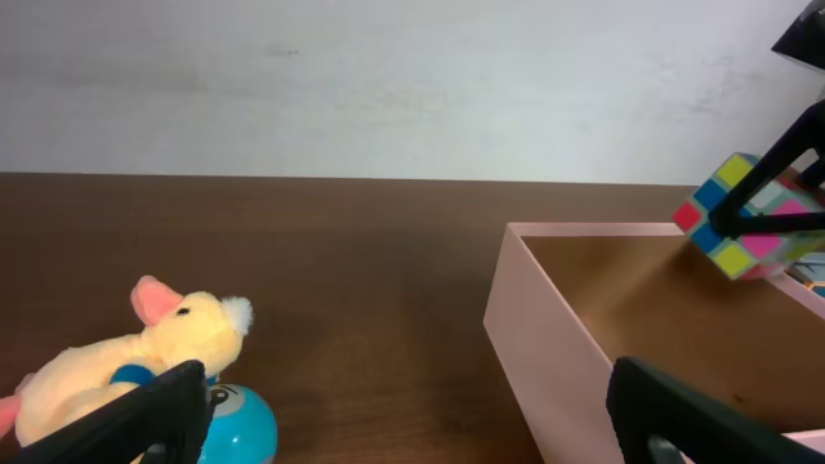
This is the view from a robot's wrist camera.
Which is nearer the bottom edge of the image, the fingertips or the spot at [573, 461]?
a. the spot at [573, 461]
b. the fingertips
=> a
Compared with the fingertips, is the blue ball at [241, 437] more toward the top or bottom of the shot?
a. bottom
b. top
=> a
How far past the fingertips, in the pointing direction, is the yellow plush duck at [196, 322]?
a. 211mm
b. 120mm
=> b
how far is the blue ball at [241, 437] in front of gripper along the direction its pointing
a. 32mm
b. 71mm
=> b
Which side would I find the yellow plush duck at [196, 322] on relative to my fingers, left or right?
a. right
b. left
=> b
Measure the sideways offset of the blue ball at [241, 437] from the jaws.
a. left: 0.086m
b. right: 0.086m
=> a
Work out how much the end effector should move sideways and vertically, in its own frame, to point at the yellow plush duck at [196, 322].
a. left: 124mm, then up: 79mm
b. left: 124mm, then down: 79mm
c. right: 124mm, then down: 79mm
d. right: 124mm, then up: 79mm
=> b
